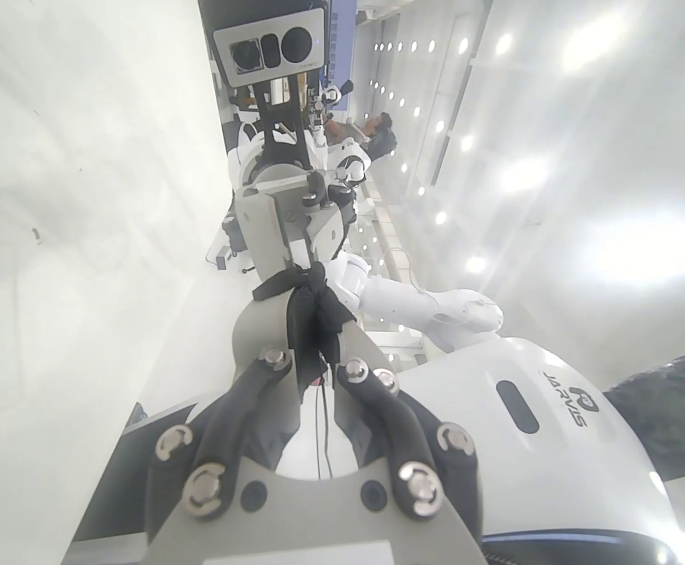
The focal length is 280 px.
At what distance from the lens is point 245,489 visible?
0.056m

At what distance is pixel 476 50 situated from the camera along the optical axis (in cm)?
523.4

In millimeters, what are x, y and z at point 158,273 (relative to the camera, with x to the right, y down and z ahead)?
(-250, -11, 359)

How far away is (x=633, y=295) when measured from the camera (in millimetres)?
3480

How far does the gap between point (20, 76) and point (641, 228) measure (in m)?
4.782

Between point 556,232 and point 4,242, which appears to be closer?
point 4,242

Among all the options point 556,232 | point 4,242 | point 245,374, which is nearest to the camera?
point 245,374

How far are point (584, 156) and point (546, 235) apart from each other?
3.376ft

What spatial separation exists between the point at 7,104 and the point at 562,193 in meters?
5.174

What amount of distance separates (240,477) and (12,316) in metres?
0.239

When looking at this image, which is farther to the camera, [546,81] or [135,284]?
[546,81]

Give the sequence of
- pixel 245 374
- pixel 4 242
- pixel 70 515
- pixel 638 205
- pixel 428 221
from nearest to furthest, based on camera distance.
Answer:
pixel 245 374 < pixel 4 242 < pixel 70 515 < pixel 638 205 < pixel 428 221

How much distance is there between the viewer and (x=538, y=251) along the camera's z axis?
443.5cm

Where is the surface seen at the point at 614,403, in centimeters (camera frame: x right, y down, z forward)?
(42.5, 19.4, 46.6)

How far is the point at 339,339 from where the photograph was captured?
10.7 cm

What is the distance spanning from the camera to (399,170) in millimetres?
6789

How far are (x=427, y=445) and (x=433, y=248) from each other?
6326mm

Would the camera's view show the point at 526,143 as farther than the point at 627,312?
Yes

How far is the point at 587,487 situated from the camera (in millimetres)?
310

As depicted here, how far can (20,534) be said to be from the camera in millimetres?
173

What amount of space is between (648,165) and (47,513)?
4909 millimetres

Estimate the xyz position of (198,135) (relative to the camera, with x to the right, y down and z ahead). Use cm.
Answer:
(-26.0, -26.1, 49.6)

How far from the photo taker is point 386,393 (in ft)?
0.276
